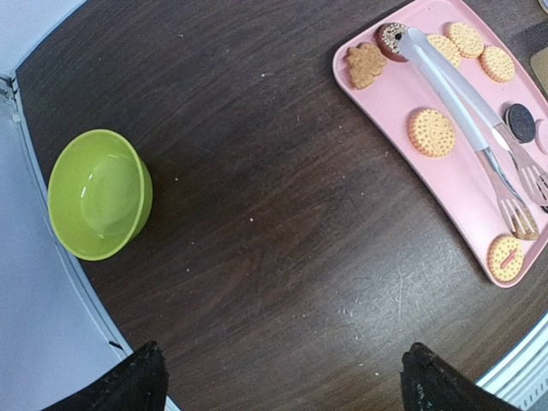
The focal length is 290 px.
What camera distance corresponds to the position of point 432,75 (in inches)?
8.56

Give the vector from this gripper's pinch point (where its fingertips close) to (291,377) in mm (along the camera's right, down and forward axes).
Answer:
(9, 107, 160)

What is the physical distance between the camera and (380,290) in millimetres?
251

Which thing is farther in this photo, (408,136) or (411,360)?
(408,136)

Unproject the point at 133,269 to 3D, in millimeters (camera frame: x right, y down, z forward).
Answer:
(-149, 55, 260)

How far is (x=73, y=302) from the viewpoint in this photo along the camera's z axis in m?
0.267

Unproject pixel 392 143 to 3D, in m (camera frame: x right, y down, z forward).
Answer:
(0.101, -0.064, 0.244)

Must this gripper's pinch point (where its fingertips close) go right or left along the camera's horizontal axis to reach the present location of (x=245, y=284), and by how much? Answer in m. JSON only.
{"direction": "left", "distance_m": 0.034}

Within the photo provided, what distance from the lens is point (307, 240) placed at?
255mm

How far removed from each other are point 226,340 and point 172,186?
0.156 meters

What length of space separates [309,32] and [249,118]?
11.5cm

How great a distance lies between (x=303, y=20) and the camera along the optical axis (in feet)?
0.850

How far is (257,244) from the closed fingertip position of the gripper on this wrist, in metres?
0.167

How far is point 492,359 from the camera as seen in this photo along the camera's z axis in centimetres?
24.5

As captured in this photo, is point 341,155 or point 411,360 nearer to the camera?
point 411,360

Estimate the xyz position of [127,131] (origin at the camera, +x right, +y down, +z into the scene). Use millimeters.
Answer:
(-161, -86, 263)

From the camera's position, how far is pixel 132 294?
260 mm

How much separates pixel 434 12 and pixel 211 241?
0.361 metres

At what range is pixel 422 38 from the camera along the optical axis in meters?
0.209

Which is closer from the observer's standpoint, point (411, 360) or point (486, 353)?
point (411, 360)

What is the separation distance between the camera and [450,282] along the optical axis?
9.80 inches

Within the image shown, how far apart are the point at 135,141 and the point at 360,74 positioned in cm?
23.0

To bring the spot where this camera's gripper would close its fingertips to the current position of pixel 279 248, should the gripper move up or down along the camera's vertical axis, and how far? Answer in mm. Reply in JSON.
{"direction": "up", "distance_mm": 22}

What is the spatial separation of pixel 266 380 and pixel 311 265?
12.6 centimetres

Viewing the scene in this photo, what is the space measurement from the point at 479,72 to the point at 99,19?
47.6cm
